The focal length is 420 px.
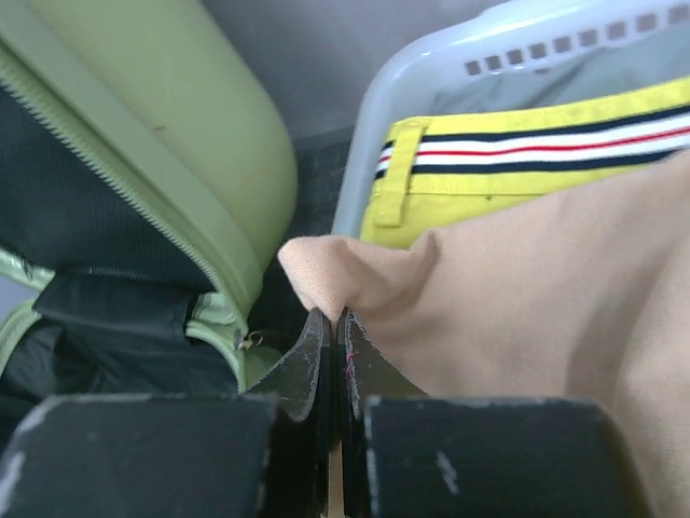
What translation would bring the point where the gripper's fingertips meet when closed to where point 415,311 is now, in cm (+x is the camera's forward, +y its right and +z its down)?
(1.2, 3.0, -0.1)

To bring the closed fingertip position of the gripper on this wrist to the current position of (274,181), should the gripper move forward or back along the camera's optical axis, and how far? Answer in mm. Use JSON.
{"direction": "forward", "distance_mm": 46}

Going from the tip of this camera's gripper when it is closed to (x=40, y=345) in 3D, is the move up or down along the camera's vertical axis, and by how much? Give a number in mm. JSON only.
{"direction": "down", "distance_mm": 70}

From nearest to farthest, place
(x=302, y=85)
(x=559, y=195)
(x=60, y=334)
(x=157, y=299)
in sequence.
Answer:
(x=559, y=195)
(x=157, y=299)
(x=302, y=85)
(x=60, y=334)

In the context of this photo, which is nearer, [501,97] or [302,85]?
[501,97]

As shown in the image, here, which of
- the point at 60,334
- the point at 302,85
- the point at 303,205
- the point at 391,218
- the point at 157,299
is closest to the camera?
the point at 391,218

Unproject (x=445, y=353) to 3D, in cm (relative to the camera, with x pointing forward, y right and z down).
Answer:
(15.5, 3.8, 3.4)

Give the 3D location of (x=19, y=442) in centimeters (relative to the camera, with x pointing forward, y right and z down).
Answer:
(3.2, -2.4, 1.4)

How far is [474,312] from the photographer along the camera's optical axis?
0.155 meters

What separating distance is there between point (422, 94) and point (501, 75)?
0.040m

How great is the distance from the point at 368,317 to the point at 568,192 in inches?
3.34

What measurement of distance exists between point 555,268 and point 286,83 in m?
0.285

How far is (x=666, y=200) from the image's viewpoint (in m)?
0.133

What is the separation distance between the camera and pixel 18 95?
115mm

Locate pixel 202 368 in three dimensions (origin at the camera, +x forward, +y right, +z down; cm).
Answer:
(33.0, -11.0, 8.5)

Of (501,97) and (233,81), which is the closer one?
(233,81)

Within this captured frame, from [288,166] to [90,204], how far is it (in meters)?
0.118

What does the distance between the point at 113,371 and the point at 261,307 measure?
0.310 meters

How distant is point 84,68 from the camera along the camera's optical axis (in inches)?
4.91

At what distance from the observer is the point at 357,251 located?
0.483 ft

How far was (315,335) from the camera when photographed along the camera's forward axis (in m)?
0.115

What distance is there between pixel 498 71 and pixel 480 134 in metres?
0.052

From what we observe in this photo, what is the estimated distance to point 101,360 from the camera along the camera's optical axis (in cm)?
44.4

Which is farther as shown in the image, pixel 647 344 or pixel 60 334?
pixel 60 334

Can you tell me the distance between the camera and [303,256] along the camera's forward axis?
0.138 m

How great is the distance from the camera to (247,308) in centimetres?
20.0

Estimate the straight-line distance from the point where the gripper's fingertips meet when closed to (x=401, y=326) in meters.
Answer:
0.027
